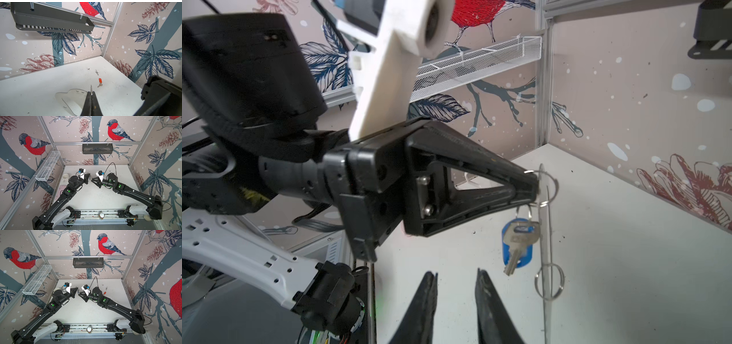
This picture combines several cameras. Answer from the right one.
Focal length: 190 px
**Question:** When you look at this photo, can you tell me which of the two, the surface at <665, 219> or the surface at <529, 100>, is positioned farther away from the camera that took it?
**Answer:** surface at <529, 100>

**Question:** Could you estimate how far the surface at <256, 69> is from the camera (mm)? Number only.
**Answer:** 110

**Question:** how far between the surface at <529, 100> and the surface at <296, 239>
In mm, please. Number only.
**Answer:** 916

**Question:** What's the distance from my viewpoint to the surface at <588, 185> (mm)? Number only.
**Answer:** 556

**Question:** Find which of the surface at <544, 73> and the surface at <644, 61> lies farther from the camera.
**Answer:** surface at <544, 73>

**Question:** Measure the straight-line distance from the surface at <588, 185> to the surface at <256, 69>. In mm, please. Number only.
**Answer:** 672

